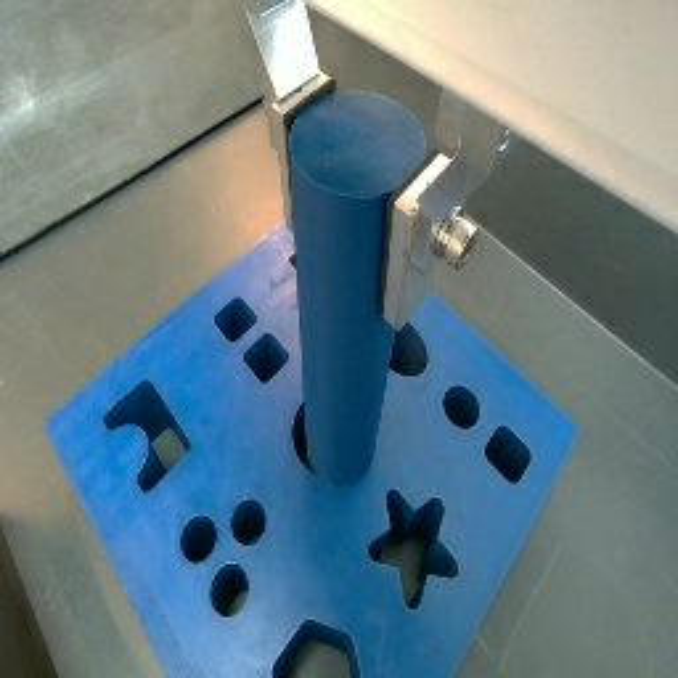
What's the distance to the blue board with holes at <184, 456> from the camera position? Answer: 23.6 cm
